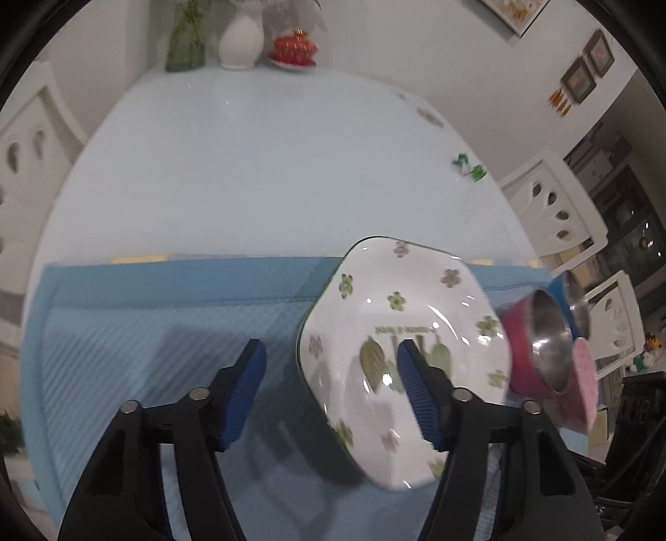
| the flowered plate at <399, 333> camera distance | 19 centimetres |
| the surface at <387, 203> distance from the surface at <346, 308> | 16 centimetres |
